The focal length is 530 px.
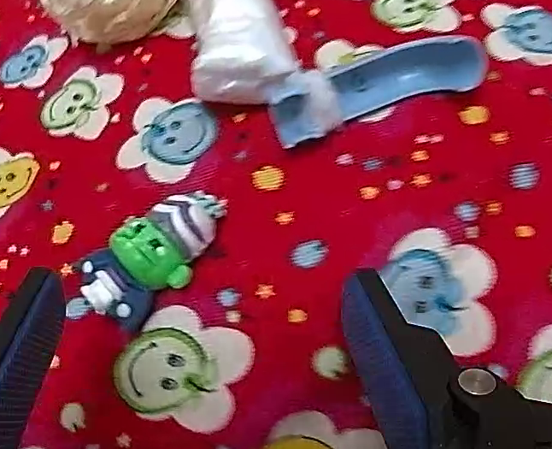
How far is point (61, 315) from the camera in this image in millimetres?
112

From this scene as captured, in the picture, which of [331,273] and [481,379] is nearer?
[481,379]

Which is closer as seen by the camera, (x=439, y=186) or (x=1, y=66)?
(x=439, y=186)

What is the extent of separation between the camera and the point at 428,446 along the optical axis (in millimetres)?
73

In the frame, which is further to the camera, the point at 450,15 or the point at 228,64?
the point at 450,15

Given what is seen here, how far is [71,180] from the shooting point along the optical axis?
183 millimetres

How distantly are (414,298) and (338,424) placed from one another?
4.0 centimetres

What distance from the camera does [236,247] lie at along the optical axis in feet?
0.53

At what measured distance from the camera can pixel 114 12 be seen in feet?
0.62

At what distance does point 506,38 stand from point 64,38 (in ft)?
0.66

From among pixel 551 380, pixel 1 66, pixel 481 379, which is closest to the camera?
pixel 481 379

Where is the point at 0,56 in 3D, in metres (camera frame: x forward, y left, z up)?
(0.232, 0.139, 0.082)

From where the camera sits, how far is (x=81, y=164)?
0.19 m

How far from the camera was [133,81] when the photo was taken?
8.01 inches

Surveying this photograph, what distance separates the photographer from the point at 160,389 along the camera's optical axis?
0.458ft

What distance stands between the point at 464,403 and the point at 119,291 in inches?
4.06

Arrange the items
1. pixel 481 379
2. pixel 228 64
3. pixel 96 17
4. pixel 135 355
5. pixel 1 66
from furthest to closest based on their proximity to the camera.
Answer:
pixel 1 66
pixel 96 17
pixel 228 64
pixel 135 355
pixel 481 379

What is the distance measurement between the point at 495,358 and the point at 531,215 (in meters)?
0.05

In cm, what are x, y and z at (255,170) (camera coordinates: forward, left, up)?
(17.3, 0.7, 1.8)

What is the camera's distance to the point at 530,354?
0.426 ft

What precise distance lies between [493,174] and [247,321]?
0.09 metres

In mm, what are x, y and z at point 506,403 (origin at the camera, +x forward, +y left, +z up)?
(76, -37, -30)
